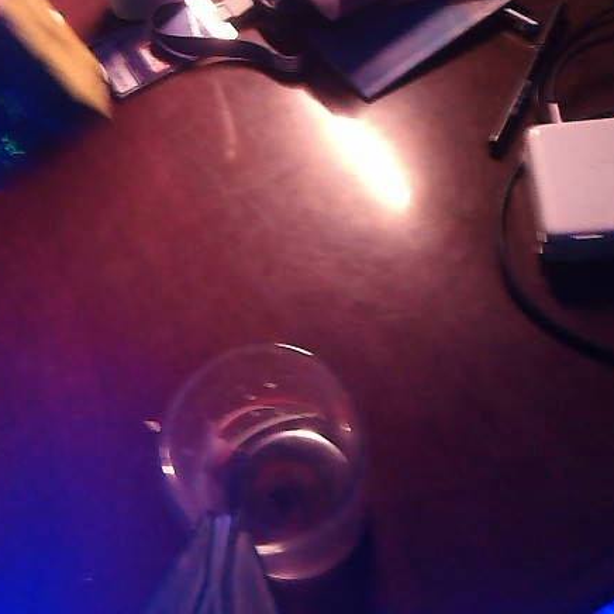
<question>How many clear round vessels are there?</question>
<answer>There is one clear round vessel.</answer>
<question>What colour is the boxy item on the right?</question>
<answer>White, tinted pink</answer>
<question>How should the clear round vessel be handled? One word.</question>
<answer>Gently</answer>
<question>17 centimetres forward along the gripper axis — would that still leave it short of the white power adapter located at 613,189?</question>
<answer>Yes.</answer>
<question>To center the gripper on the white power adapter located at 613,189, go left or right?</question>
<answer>Right.</answer>
